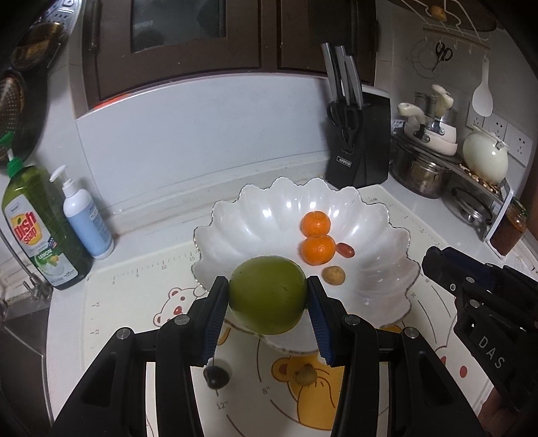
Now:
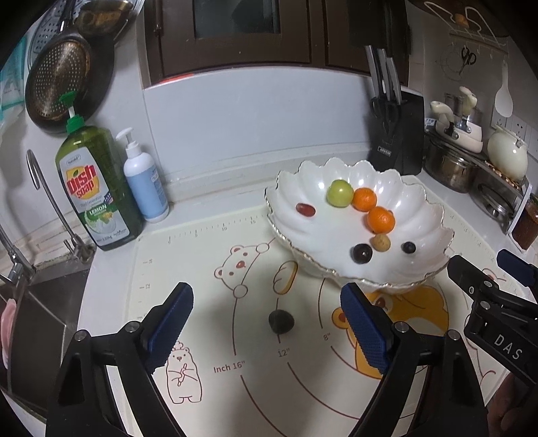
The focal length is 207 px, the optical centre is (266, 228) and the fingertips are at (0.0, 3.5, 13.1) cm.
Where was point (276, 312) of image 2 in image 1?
[210, 368]
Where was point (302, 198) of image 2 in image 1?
[244, 230]
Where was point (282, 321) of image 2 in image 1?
[216, 377]
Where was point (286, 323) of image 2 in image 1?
[221, 379]
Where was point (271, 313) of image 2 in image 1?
[205, 368]
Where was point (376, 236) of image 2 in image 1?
[330, 267]
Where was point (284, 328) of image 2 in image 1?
[220, 384]
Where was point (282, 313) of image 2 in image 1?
[216, 369]
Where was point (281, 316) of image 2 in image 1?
[215, 372]
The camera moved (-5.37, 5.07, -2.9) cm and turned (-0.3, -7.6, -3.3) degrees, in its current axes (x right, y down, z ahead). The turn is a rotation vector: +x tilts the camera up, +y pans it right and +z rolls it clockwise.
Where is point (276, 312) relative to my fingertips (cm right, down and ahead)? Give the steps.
Same point in image 1: (210, 368)
Lens distortion: too large to triangulate
Depth by eye ~ 20.4 cm
Right of the camera ~ 1.0 cm
Down from the camera ~ 8.8 cm
From the fingertips = (right, down, depth) - fingertips = (1.0, 8.8, 20.4) - (0.0, 3.5, 13.1) = (1.0, 5.3, 7.3) cm
Between the fingers? no
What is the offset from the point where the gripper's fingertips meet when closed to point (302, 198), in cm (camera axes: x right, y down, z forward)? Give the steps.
Same point in image 1: (244, 230)
Lens distortion: small
Without the rotation = (244, 230) rotated by (0.3, 7.6, 3.3) degrees = (271, 228)
Shift in x = 271 - 302 = -31 px
Pixels from centre = 271 - 266 = 5 px
Depth = (focal length * move right - pixels from centre * move ahead) / shift = (207 * (-5.37) - 5 * (-2.9)) / (-31) = (-1111.59 - (-14.5)) / (-31) = -1097.09 / (-31) = 35.4 cm
Right of the camera = (x - centre x) * depth / focal length = (302 - 266) * 35.4 / 207 = 6.2 cm
Down from the camera = (y - centre y) * depth / focal length = (198 - 228) * 35.4 / 207 = -5.1 cm
From the fingertips = (right, down, depth) - fingertips = (6.2, -5.1, 35.4) - (0.0, 3.5, 13.1) = (6.2, -8.6, 22.3) cm
Between the fingers? no
